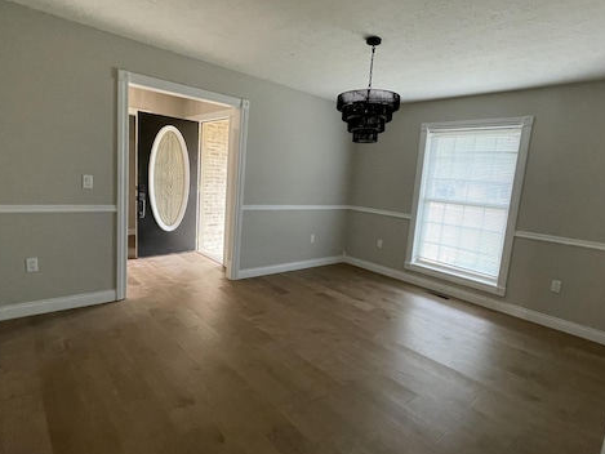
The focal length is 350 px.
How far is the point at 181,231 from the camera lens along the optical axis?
17.5ft

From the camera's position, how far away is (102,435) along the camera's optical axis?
1.71m

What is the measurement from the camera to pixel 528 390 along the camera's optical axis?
7.75 ft

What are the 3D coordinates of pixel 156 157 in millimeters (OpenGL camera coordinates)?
(-2119, 1001, -5019)

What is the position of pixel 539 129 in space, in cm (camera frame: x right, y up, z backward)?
(240, 99, -352)

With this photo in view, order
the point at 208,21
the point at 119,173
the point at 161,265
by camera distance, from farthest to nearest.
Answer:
the point at 161,265 > the point at 119,173 > the point at 208,21

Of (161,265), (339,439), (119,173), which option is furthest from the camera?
(161,265)

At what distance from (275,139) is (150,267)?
2319 mm

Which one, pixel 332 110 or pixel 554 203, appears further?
pixel 332 110

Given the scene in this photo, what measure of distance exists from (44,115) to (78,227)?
939 millimetres

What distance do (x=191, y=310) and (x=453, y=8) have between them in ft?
10.2

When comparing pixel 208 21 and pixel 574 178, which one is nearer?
pixel 208 21

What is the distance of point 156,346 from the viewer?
255 cm

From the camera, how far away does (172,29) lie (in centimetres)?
274

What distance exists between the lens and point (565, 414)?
7.00 feet

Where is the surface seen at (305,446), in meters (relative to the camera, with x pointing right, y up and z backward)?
(0.01, -1.10, -1.73)

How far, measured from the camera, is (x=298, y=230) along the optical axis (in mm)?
4824

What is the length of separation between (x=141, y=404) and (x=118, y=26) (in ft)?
9.20

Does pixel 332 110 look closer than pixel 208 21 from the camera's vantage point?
No

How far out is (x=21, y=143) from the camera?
2651 mm

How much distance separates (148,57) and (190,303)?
7.62 feet

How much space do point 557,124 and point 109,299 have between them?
465cm

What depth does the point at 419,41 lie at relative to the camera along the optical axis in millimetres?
2657
